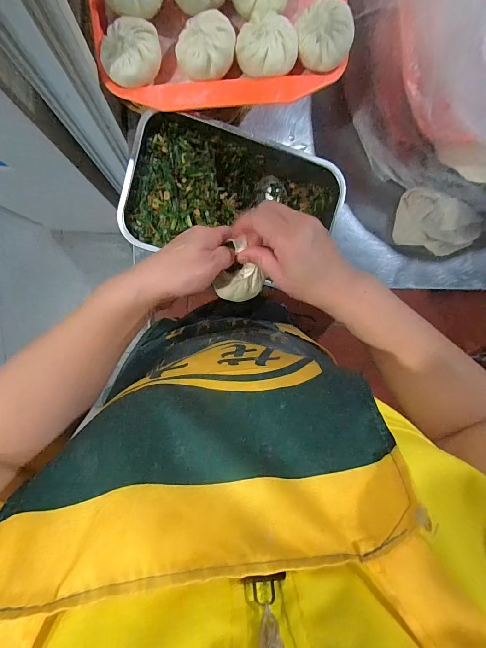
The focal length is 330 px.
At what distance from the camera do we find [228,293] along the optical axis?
14.60 inches

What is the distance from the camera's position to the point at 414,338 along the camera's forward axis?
31.6 centimetres

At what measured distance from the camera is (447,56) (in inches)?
17.28

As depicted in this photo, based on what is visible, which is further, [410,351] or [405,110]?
[405,110]

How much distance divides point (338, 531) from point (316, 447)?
0.163 feet

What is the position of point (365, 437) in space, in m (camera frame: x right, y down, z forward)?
(0.075, 0.070, 0.203)

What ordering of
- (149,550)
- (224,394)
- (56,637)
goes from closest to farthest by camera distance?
(56,637) → (149,550) → (224,394)

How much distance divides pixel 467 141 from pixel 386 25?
0.627 ft

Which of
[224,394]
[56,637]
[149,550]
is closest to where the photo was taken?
[56,637]

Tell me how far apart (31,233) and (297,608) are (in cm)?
144.2

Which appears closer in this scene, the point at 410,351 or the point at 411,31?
the point at 410,351

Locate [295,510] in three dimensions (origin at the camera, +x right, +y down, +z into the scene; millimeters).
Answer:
(27, 98, 170)

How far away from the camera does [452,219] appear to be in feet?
1.861

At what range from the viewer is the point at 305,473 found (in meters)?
0.190

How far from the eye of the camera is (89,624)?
127 millimetres

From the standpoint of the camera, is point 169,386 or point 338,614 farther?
point 169,386

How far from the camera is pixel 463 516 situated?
17.0 cm

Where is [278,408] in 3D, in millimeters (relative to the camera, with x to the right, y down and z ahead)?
(24, 58, 226)

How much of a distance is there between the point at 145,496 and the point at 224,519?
42mm

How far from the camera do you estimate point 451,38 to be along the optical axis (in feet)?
1.413

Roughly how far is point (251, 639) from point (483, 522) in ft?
0.420

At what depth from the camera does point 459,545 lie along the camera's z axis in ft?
0.514

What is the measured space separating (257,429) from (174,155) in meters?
0.372
